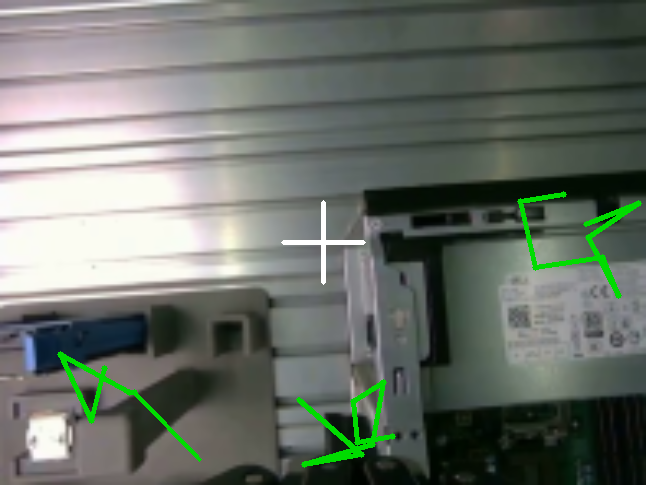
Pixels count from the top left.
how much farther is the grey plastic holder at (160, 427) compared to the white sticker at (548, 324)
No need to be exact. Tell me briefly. About 0.06 m.
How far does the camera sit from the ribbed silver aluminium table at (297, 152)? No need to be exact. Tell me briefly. Around 0.38 m.
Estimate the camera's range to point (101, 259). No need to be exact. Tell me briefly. Somewhere near 0.37 m.
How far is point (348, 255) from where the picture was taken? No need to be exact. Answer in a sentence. Its depth is about 0.36 m.
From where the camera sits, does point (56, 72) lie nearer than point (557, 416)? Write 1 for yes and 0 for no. 0
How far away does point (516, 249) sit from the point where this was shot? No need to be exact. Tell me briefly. Roughly 0.21 m.
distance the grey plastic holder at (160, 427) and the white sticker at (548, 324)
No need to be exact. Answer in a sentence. The distance is about 0.22 m.
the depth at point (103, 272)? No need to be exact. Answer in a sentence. I'd estimate 0.36 m.
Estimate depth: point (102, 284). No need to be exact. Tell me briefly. Roughly 0.36 m from the viewpoint.
